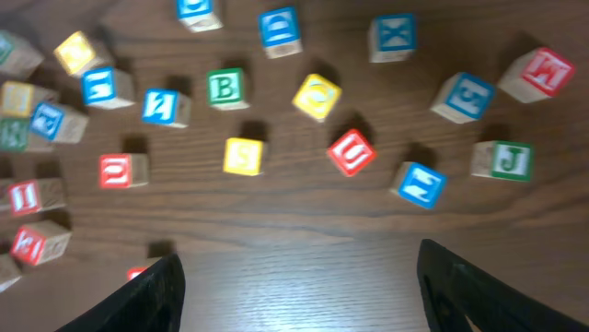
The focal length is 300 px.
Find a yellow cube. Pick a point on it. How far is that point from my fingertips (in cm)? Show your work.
Where the fingertips would meet: pixel (290, 274), depth ≈ 9.5 cm
Yellow cube: pixel (316, 100), depth ≈ 25.4 cm
Ahead = object depth - fingertip depth = 25.4 - 9.5 = 15.9 cm
Right of the fingertips ≈ 2.1 cm
Down from the fingertips ≈ -9.0 cm
Total distance = √(ahead² + right² + down²) = √(15.9² + 2.1² + (-9.0)²) = 18.4 cm
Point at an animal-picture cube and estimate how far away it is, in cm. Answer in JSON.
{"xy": [393, 31], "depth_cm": 24.5}
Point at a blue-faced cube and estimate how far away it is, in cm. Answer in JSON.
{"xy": [463, 100], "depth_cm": 24.1}
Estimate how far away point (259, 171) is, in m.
0.27
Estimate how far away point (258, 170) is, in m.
0.26
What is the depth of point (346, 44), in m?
0.28
